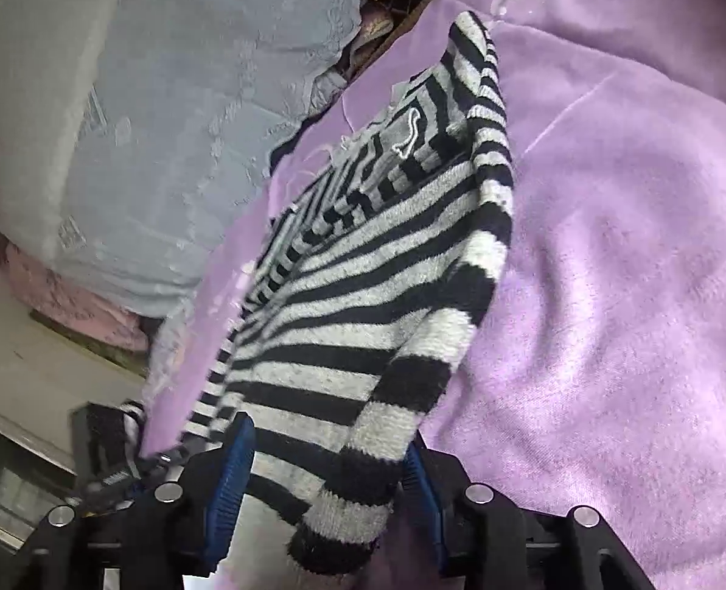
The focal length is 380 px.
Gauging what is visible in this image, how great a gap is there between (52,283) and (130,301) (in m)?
0.62

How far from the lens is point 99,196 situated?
2.875ft

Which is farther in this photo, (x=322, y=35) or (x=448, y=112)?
(x=322, y=35)

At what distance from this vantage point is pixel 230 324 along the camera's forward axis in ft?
1.61

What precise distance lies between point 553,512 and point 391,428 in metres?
0.05

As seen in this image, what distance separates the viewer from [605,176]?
11.2 cm

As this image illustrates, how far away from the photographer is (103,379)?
5.200 feet

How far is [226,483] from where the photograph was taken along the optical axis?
81mm

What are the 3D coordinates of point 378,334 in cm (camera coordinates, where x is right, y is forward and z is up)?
(0.8, 18.4, -1.9)

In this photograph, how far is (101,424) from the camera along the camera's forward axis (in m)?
0.30

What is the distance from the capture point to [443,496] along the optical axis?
78 mm

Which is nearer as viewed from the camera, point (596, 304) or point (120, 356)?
point (596, 304)

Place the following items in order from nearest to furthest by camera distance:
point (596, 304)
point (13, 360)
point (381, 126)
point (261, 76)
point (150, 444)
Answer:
point (596, 304) → point (381, 126) → point (150, 444) → point (261, 76) → point (13, 360)

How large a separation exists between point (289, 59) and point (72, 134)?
65.7 cm

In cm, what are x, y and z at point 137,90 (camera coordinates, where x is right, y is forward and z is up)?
(-52.4, 68.5, 51.5)

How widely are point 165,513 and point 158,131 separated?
964mm

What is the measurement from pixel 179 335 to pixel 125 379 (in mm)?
1012

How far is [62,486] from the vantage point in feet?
4.04

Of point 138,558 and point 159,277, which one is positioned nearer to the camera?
point 138,558

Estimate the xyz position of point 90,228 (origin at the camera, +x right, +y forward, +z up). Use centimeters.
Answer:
(-85.5, 94.7, 23.3)

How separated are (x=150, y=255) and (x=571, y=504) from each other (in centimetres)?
121.4

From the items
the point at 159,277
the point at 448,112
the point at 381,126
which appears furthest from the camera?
the point at 159,277

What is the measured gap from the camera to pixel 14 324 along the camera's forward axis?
52.26 inches
